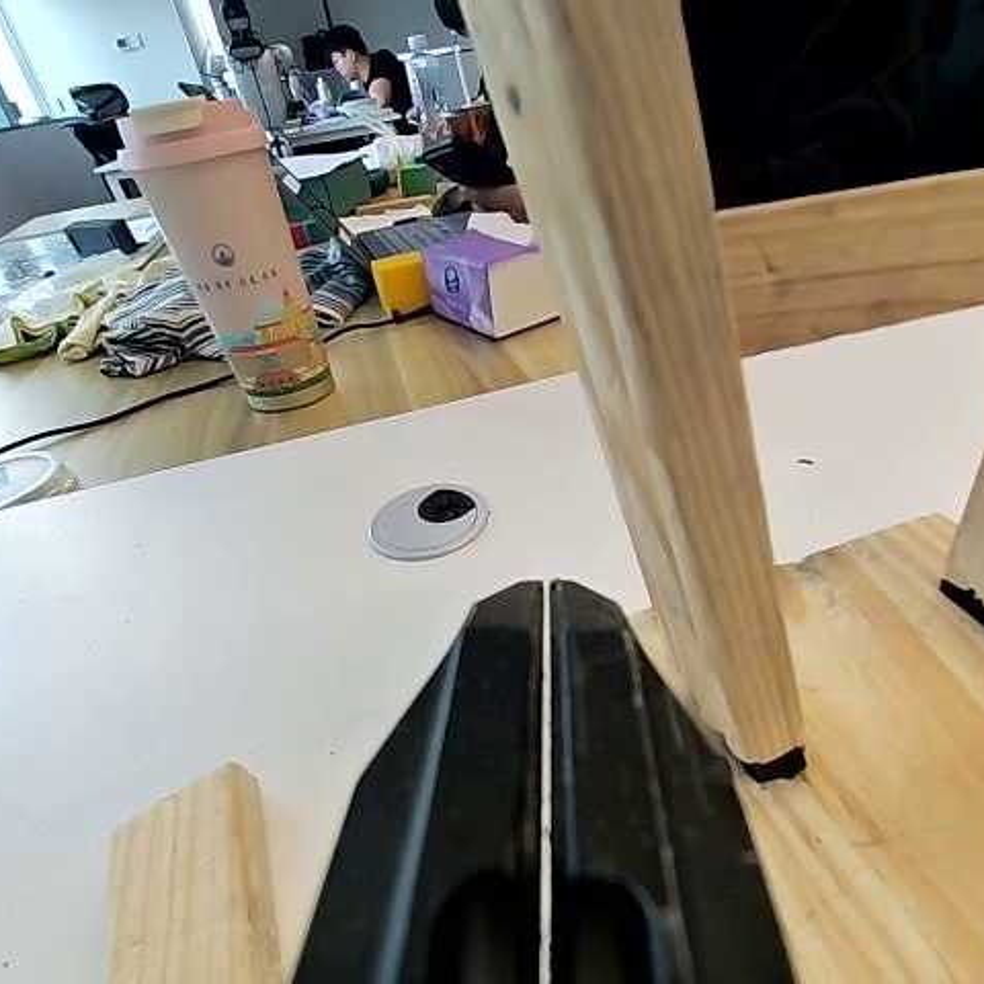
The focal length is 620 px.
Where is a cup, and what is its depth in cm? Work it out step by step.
Pixel: (234, 244)
Edges: (183, 268), (292, 237)
Size in the image = √((292 - 183)² + (268 - 237)²) = 113 px
Actual size ≈ 7.2 cm
Distance from the camera = focal length × actual size / size in the image = 620 × 7.2 / 113 = 39.5 cm
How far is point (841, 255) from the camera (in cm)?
11.6
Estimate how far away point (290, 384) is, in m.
0.45
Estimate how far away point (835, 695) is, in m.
0.18
